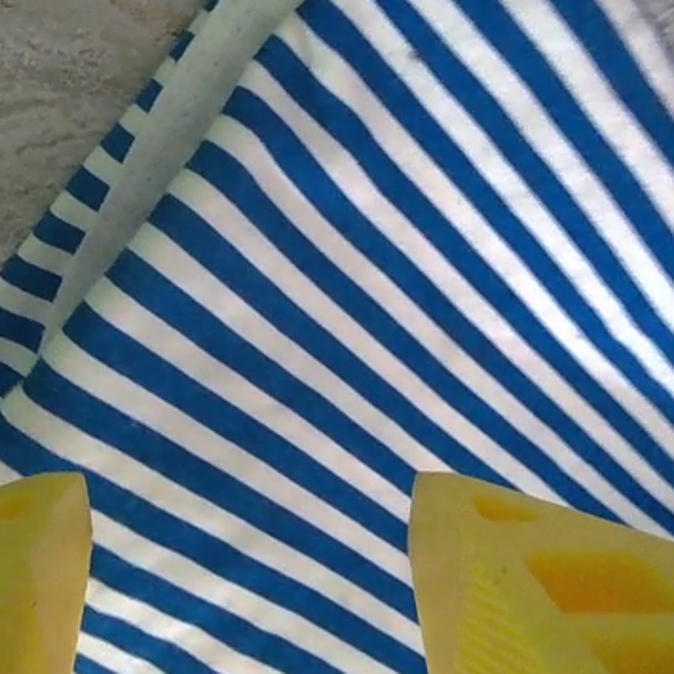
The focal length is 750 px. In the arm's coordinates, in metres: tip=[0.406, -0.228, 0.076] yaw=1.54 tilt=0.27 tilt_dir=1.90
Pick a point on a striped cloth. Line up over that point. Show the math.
Striped cloth: pixel (460, 238)
Spot straight below the gripper: (202, 387)
Offset right in the picture ~ 0.045 m
Offset up in the picture ~ 0.020 m
Picture right, in the arm's axes = (cos(yaw), sin(yaw)) = (cos(1.54), sin(1.54)) = (0.031, 1.000)
Picture up, in the arm's axes = (-sin(yaw), cos(yaw)) = (-1.000, 0.031)
Move = offset right * picture right + offset up * picture up = 0.045 * (0.031, 1.000) + 0.020 * (-1.000, 0.031) = (-0.019, 0.046) m
Target = tip + move = (0.406, -0.228) + (-0.019, 0.046) = (0.387, -0.182) m
Length of the move = sqrt((-0.019)**2 + 0.046**2) = 0.050 m
Lined up before the move (within 0.02 m)? 0.050 >= 0.02, so no
